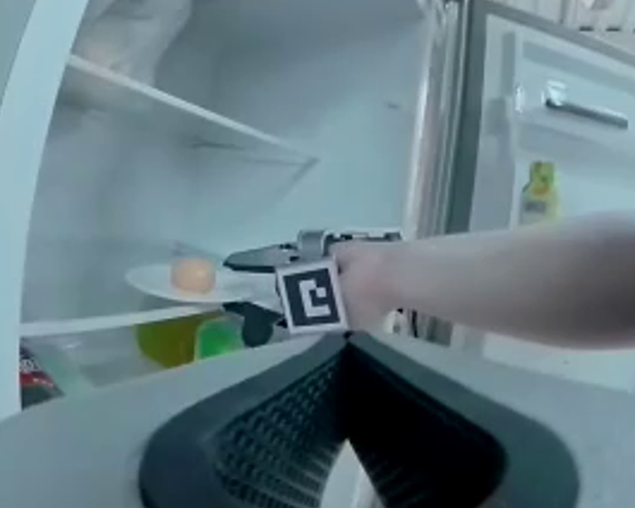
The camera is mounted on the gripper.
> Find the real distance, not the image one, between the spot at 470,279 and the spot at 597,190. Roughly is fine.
36cm
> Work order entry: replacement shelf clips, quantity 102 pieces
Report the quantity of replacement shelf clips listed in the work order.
The work order lists 102 pieces.
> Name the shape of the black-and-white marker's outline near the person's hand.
Roughly square
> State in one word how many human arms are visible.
One
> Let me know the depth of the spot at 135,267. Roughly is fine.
62cm
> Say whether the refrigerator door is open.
Yes, it is open
